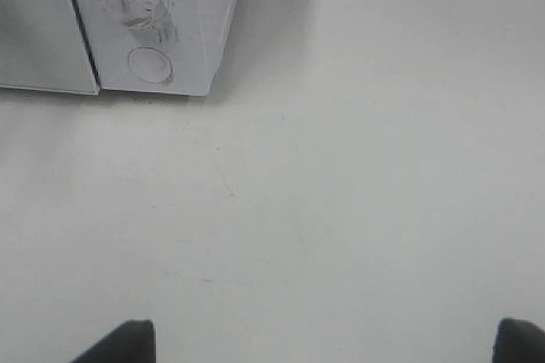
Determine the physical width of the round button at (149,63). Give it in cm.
3.5 cm
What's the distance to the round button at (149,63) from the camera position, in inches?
19.3 in
